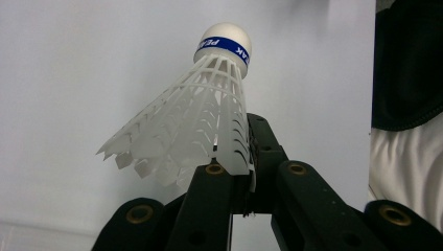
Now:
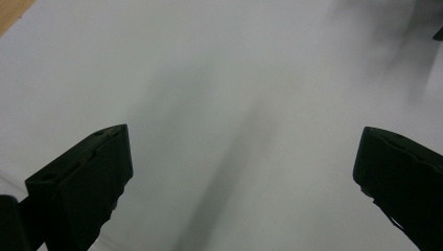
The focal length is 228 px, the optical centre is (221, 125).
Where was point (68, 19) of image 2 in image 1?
[0, 69]
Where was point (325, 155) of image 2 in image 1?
[260, 107]
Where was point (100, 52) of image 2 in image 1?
[44, 90]
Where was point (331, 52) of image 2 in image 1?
[242, 15]
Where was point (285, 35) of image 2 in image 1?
[197, 13]
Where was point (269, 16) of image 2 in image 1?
[177, 0]
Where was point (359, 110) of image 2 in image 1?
[279, 58]
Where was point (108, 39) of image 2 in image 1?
[45, 75]
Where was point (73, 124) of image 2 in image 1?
[49, 159]
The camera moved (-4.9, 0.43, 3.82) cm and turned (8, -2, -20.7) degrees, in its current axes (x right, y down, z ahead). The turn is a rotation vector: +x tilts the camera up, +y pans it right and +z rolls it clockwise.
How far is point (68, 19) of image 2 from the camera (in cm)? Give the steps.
Match in image 1: (0, 69)
Lens distortion: small
Without the rotation = (0, 69) rotated by (-8, 2, 20.7) degrees = (50, 35)
Disparity in x = 50 − 68 = -18 px
Pixels from centre = 50 − 221 = -171 px
Depth = (focal length × move right − pixels from centre × move ahead) / disparity = (228 × (-4.9) − (-171) × 3.82) / (-18) = (-1117.2 − (-653.22)) / (-18) = -463.98 / (-18) = 25.8 cm
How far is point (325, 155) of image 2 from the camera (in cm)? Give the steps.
Match in image 1: (260, 107)
Lens distortion: small
Without the rotation = (260, 107) rotated by (-8, 2, 20.7) degrees = (266, 155)
Disparity in x = 266 − 325 = -59 px
Pixels from centre = 266 − 221 = 45 px
Depth = (focal length × move right − pixels from centre × move ahead) / disparity = (228 × (-4.9) − 45 × 3.82) / (-59) = (-1117.2 − 171.9) / (-59) = -1289.1 / (-59) = 21.8 cm
